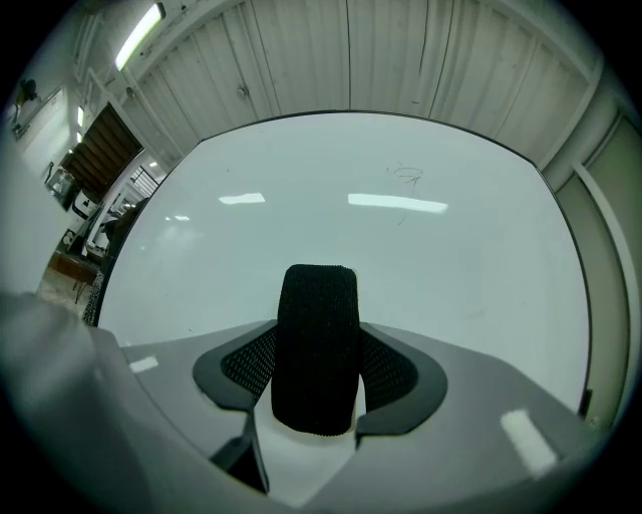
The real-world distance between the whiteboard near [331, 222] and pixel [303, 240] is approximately 3.3 centimetres.
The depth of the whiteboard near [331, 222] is 15.0 centimetres.
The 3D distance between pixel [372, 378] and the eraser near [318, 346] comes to 3.5 centimetres.
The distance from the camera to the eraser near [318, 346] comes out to 8.1 centimetres.
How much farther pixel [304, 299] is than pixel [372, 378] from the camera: 2.8 centimetres.
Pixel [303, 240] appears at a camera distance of 14.7 centimetres.
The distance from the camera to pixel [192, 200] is 22.9 centimetres.
